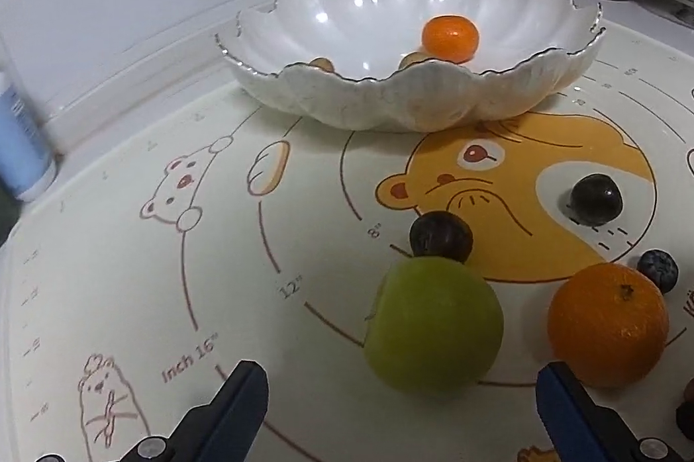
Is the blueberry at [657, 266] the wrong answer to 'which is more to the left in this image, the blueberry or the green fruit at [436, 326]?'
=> yes
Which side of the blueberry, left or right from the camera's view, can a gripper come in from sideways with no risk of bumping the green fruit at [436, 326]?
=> right
